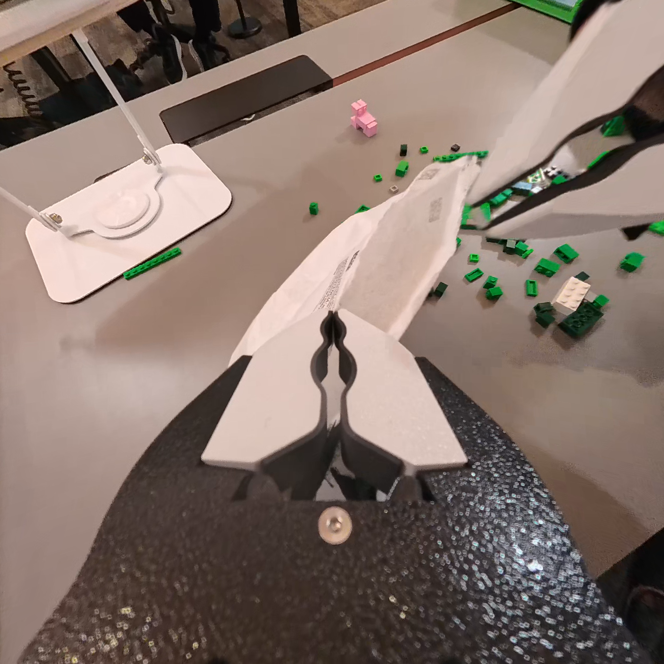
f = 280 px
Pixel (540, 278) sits 26.2cm from the camera.
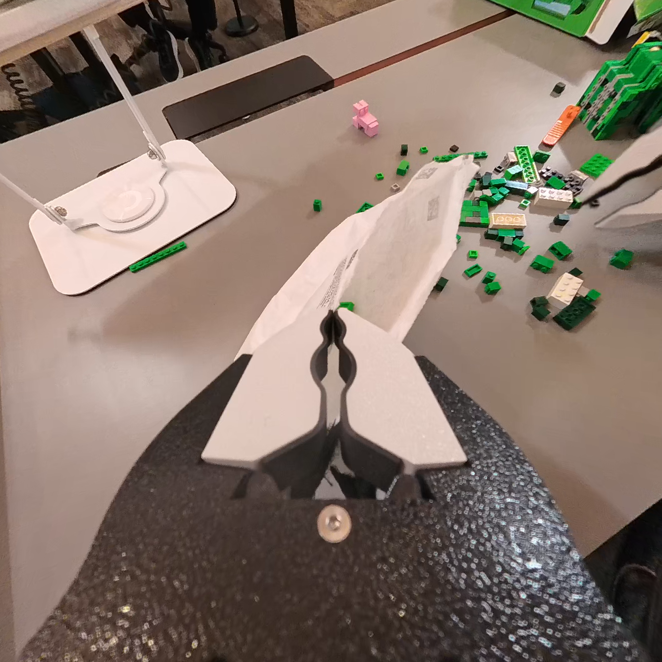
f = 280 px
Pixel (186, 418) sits 7.3cm from the camera.
